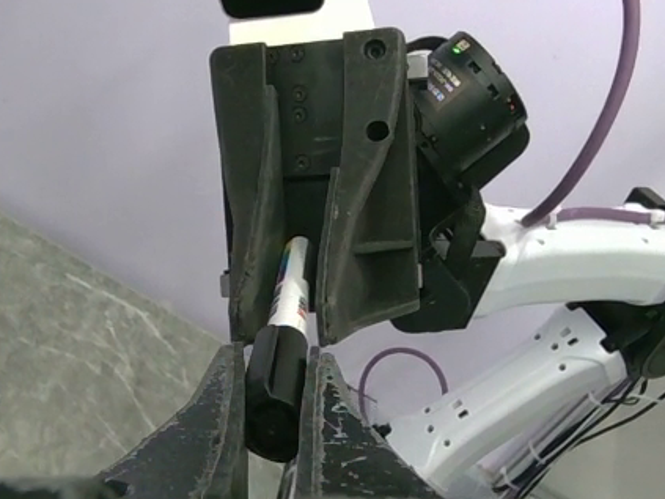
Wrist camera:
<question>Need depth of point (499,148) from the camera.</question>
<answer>Around 34.6 cm.</answer>
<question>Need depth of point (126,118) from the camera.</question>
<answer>Around 77.8 cm.</answer>
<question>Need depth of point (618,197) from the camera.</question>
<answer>Around 78.5 cm.</answer>
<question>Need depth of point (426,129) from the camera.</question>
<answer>Around 32.4 cm.</answer>
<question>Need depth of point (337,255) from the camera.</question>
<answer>Around 19.7 cm.</answer>
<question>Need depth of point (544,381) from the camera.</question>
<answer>Around 53.5 cm.</answer>
